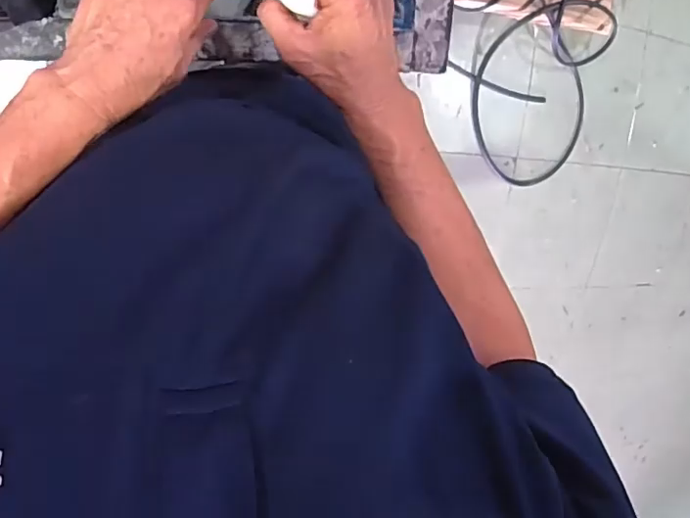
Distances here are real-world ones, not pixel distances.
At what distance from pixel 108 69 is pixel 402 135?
202 mm

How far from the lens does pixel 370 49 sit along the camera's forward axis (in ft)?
1.286

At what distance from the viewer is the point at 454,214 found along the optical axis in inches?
16.72

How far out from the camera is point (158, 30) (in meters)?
0.336

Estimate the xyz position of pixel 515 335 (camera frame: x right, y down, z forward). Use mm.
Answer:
(127, 55, 429)

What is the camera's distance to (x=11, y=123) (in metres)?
0.306

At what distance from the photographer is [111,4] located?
32.9 cm

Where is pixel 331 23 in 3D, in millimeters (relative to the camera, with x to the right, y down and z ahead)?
(-2, -153, 378)

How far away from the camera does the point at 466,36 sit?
4.569ft

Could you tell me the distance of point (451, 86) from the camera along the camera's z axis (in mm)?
1441

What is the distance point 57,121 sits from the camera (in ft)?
1.040

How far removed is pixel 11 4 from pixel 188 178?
296 millimetres

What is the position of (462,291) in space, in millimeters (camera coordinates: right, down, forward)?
(83, 22, 416)

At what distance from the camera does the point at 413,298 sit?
268 millimetres
